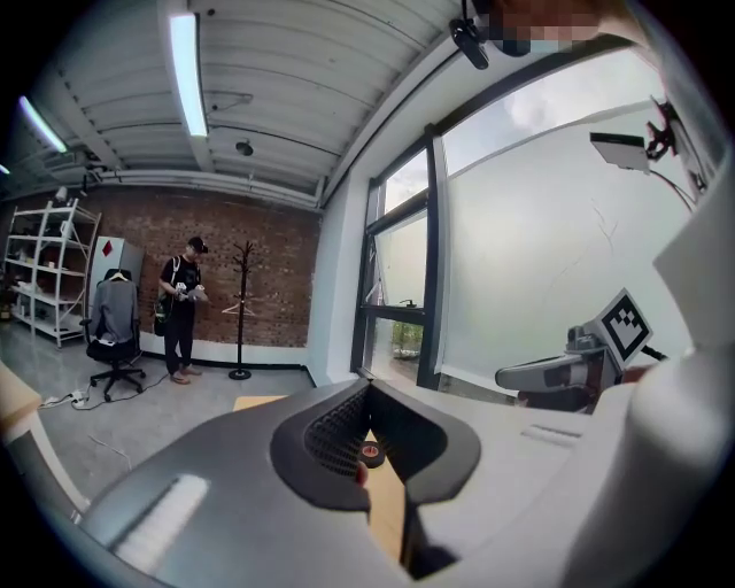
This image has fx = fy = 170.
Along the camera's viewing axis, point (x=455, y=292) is 0.94 m out.
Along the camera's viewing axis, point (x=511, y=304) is 0.67 m out.
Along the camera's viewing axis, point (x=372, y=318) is 1.79 m out.
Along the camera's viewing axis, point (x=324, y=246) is 2.28 m out.
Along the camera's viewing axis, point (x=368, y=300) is 1.77 m out.
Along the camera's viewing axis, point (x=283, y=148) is 1.64 m out.
